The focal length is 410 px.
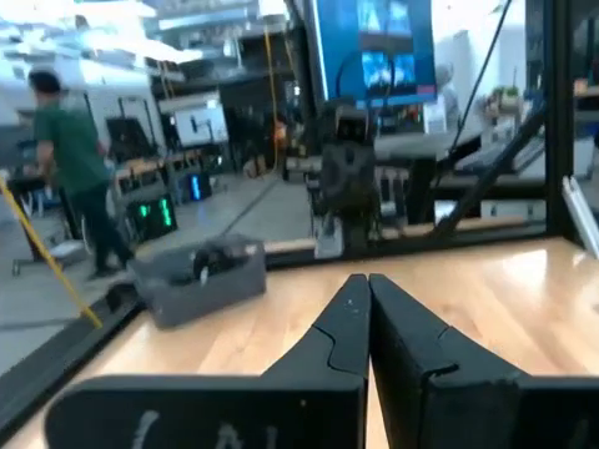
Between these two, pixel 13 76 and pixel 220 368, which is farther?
pixel 13 76

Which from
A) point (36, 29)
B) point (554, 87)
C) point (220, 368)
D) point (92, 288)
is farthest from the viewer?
point (36, 29)

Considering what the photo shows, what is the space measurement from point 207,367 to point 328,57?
2.921ft

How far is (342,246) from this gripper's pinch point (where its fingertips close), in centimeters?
65.1

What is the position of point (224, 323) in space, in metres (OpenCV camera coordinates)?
(-0.106, 0.141, 0.581)

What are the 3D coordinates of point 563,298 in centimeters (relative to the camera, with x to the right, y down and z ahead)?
(33.2, 9.4, 48.3)

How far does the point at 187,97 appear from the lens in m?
5.674

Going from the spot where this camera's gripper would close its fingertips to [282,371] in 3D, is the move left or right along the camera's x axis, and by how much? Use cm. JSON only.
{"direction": "left", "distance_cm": 2.0}

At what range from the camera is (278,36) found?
5.714m

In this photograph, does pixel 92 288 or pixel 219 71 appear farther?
pixel 219 71

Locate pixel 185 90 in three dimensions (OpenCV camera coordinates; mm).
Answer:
(-1557, -1839, 5659)

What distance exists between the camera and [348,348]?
0.214 ft

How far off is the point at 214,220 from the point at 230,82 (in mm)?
2043

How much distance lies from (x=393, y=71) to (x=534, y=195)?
26.32 inches

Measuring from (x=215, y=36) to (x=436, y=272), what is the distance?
5785 millimetres

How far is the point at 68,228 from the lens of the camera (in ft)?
14.915

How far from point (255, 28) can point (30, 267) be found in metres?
4.061

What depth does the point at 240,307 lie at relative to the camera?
62.9cm

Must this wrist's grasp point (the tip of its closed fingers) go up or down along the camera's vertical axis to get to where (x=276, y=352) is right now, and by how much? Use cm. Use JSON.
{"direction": "down", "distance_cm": 13.3}

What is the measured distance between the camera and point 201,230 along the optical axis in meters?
4.638

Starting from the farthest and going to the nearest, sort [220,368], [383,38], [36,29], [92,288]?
[36,29], [92,288], [383,38], [220,368]

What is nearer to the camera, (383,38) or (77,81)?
(383,38)

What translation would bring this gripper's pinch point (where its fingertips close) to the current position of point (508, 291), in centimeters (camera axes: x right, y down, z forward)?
(26.7, 7.1, 42.1)

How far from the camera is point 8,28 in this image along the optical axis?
16.647ft

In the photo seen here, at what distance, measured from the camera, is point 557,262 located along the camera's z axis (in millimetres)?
590

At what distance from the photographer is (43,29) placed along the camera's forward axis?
518.8 centimetres

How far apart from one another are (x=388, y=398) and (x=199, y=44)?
20.327 ft
